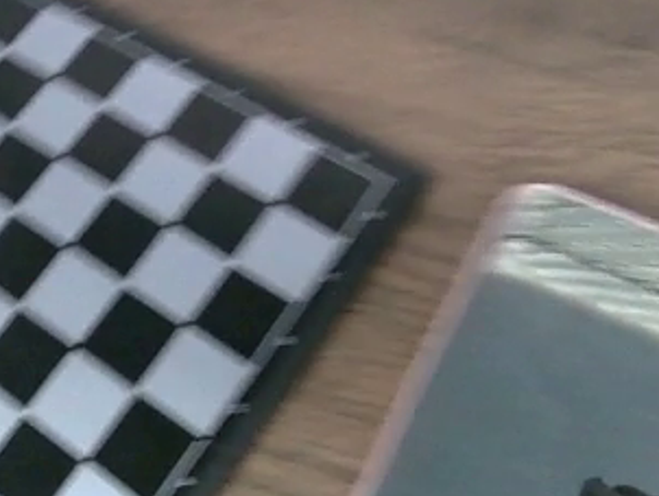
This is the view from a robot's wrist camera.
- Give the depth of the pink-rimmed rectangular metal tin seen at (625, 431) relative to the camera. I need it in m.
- The pink-rimmed rectangular metal tin seen at (625, 431) is at a depth of 0.328 metres.
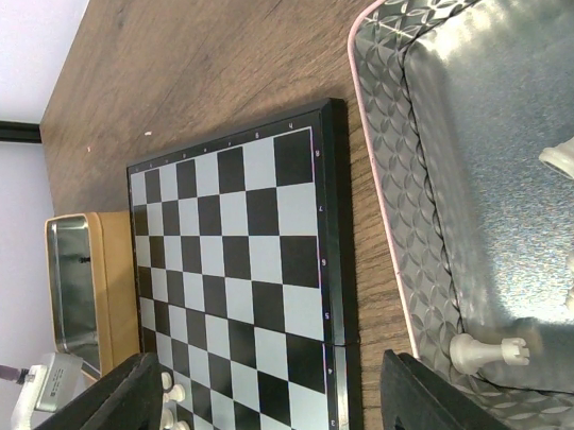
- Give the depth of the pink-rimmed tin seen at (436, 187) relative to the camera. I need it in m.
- The pink-rimmed tin seen at (436, 187) is at a depth of 0.205 metres.
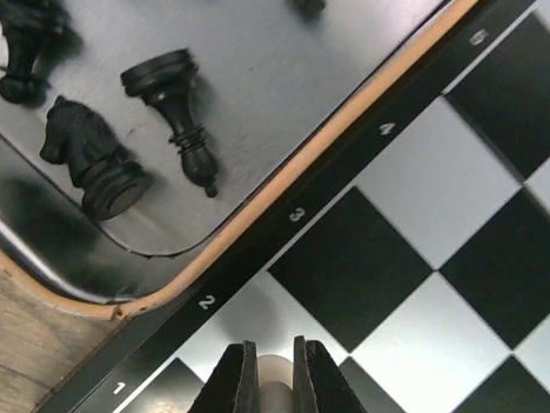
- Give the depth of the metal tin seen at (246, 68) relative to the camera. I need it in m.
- The metal tin seen at (246, 68) is at a depth of 0.126 metres.
